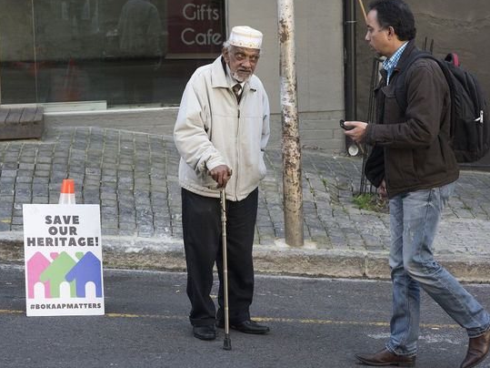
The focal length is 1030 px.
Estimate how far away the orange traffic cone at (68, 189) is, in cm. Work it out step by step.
Opposite edges: (67, 178), (67, 204)
True span ≈ 16.5 cm
Apparent span = 204 − 178 = 26 px
Distance from the camera = focal length × true span / apparent span = 1030 × 16.5 / 26 = 653.7 cm
